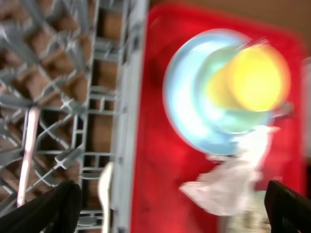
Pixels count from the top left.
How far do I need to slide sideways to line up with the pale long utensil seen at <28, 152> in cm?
Left: 14.9 centimeters
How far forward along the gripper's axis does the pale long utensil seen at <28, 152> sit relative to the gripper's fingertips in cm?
10.7 centimeters
